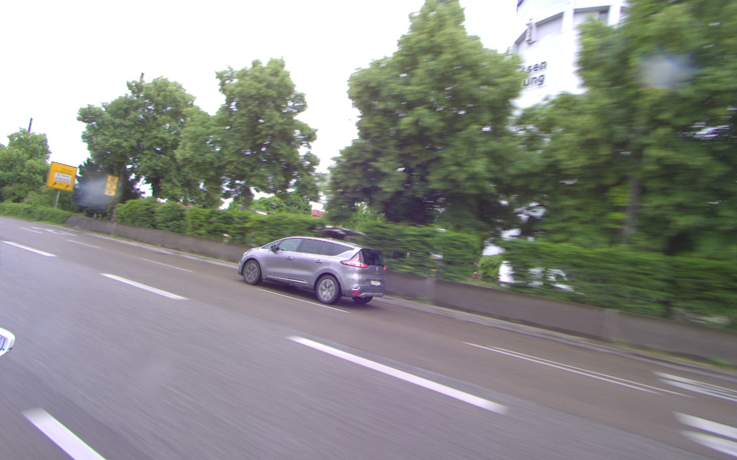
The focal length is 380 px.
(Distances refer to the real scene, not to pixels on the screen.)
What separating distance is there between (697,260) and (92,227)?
29812 millimetres

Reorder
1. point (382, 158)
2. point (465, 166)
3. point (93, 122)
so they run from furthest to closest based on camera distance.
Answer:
point (93, 122) > point (382, 158) > point (465, 166)

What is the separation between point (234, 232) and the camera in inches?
722

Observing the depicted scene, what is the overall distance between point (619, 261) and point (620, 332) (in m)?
1.88

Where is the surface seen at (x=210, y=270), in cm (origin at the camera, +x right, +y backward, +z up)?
(-590, -1402, -107)

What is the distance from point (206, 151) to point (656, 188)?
18905 millimetres

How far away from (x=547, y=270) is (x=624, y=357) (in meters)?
2.98

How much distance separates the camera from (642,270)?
10225 mm

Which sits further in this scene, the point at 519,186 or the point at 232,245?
the point at 232,245

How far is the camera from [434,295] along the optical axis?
12224 mm

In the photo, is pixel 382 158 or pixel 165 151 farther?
pixel 165 151

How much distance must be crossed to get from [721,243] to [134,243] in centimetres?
2407

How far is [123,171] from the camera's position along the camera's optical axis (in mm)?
26701

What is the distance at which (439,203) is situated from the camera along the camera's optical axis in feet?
59.5

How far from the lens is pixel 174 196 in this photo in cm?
2481

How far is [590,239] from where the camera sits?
11894 millimetres

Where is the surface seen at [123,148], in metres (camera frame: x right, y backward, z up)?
(-15.17, -23.24, 5.42)

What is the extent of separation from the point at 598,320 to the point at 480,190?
678 cm

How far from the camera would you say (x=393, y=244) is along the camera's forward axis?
13.7 m

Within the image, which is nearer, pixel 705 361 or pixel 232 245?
pixel 705 361

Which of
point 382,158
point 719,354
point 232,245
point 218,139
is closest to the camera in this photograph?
point 719,354

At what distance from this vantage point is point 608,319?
991cm

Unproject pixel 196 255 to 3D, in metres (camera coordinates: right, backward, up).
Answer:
(-8.33, -18.14, -0.71)
